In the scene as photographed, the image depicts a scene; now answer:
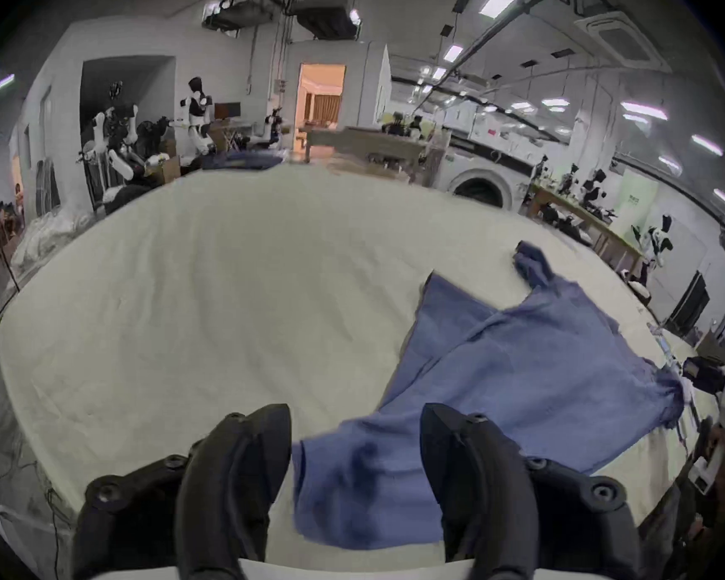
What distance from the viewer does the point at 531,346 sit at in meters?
0.26

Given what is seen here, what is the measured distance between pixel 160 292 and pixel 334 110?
21.502 feet

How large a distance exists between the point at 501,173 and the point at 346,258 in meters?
1.34

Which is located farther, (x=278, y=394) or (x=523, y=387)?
(x=523, y=387)

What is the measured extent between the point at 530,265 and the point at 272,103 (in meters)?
6.31

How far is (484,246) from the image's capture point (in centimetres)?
48.4

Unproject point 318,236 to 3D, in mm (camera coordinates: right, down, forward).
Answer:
(-72, -88, 380)

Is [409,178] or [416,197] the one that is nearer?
[416,197]

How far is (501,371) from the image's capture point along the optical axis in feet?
0.70

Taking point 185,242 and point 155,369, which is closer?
point 155,369

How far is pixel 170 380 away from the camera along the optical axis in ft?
0.49

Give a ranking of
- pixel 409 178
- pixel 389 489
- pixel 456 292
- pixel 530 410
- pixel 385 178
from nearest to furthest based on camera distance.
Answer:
pixel 389 489, pixel 530 410, pixel 456 292, pixel 385 178, pixel 409 178

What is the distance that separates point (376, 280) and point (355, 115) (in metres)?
6.21

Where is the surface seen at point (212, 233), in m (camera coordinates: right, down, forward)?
(-0.252, -0.098, 0.343)

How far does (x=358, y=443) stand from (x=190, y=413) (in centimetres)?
13.2

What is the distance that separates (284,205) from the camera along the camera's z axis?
0.47 metres

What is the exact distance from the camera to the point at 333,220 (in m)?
0.44

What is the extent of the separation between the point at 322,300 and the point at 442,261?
0.738 feet

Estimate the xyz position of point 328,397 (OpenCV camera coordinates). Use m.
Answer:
(-0.026, 0.086, 0.176)

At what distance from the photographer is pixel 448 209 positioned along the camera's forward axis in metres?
0.67

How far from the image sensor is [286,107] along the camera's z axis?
15.305ft

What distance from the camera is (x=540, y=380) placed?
8.35 inches

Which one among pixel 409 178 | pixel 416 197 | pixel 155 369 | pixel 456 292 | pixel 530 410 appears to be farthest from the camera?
pixel 409 178
